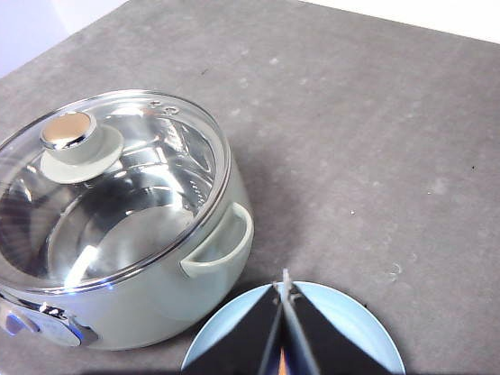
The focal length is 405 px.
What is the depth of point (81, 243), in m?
0.447
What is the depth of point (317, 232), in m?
0.475
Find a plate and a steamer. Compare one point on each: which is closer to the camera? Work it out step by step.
Plate: at (357, 329), depth ~ 39.1 cm
Steamer: at (160, 298), depth ~ 33.4 cm
Depths: 33.4 < 39.1
Closer: steamer
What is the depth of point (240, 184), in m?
0.382
